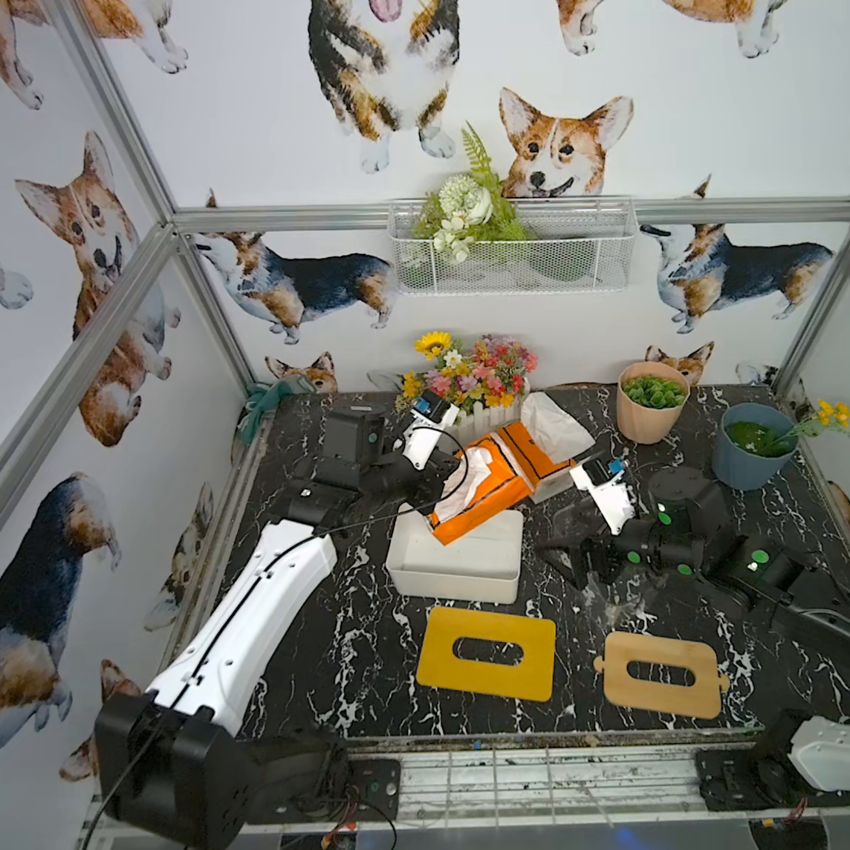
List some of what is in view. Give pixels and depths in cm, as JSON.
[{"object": "peach pot with succulent", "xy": [650, 397], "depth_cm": 103.9}, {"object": "teal cloth in corner", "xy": [261, 397], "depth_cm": 120.8}, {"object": "blue pot with yellow flowers", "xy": [751, 445], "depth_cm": 104.9}]
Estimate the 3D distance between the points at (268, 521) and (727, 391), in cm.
104.5
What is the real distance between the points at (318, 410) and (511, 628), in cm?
64.4
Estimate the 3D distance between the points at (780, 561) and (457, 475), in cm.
42.0
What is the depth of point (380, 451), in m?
0.63
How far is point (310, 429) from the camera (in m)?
1.18
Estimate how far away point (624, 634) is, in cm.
88.7
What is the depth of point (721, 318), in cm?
114.5
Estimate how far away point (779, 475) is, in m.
1.09
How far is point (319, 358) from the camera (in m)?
1.21
